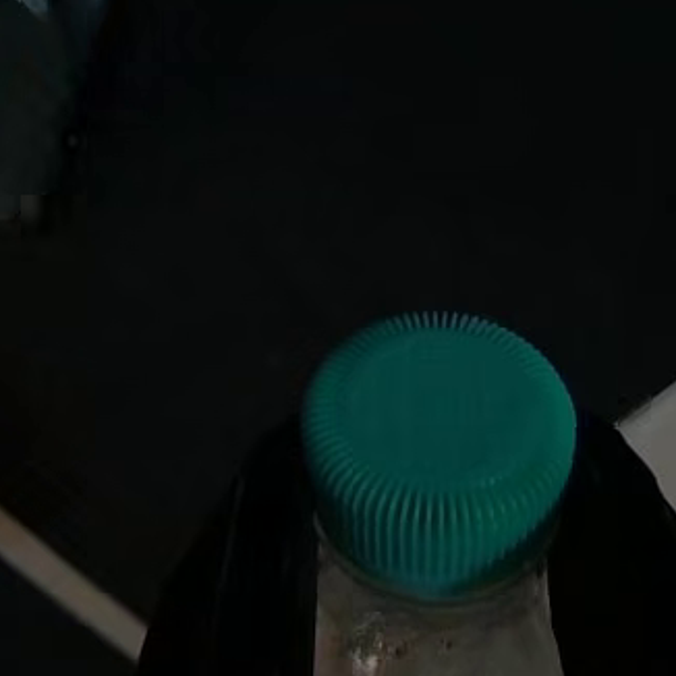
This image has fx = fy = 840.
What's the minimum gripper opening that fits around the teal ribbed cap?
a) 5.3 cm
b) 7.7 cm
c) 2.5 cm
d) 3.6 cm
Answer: c
